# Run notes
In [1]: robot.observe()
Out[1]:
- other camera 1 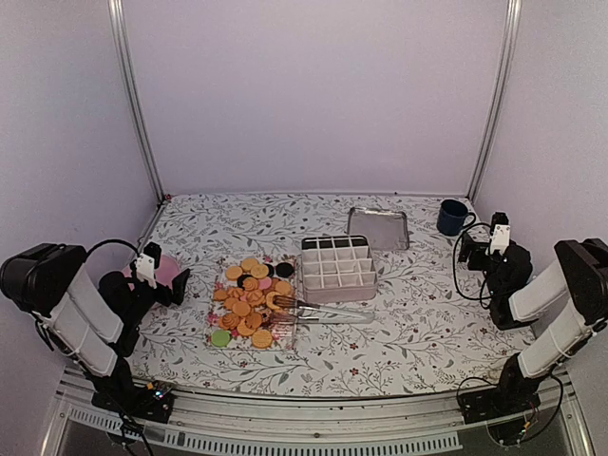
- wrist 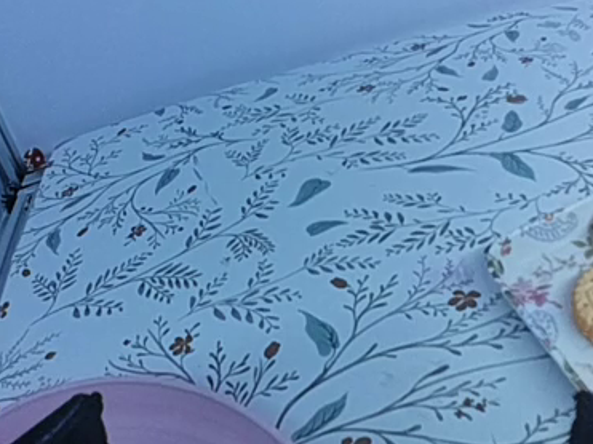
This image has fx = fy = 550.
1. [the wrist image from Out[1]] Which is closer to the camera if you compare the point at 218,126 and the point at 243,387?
point at 243,387
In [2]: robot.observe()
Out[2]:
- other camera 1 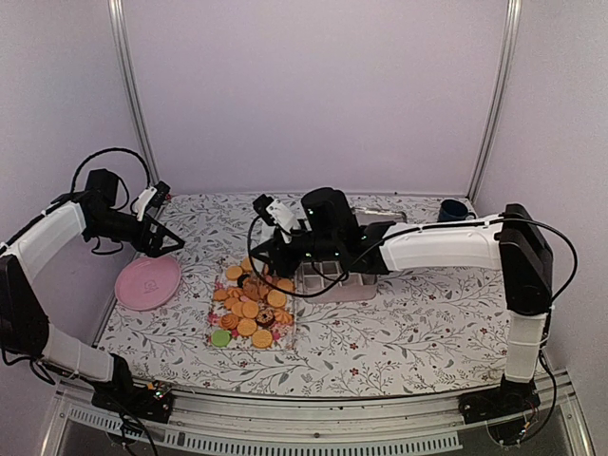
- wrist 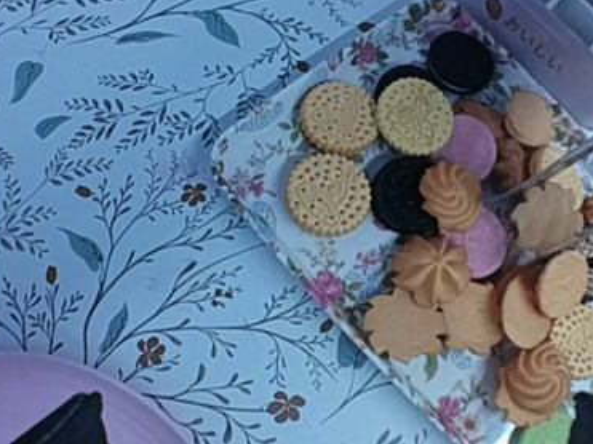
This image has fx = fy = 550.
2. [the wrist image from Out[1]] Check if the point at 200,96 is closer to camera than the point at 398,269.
No
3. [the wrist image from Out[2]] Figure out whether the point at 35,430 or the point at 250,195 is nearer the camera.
point at 35,430
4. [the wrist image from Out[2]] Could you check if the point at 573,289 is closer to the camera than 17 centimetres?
No
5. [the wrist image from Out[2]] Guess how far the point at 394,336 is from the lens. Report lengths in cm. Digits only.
27.6
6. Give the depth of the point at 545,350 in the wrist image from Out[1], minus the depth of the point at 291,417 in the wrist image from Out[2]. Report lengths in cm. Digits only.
-6.6
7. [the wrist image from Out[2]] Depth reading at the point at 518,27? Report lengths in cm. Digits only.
33.1
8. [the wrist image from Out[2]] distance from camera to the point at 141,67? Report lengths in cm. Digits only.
31.9
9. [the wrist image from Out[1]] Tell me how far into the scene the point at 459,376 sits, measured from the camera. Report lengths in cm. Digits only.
21.4
